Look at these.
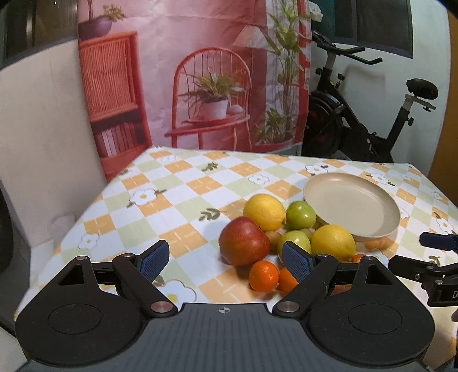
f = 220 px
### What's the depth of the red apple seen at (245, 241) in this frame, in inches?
9.4 in

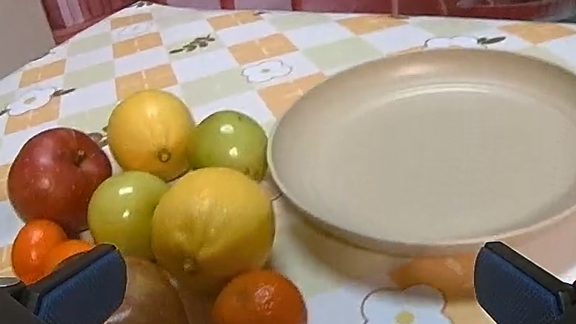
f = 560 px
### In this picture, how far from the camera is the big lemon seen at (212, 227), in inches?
8.6 in

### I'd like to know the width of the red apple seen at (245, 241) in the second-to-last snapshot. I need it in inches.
2.2 in

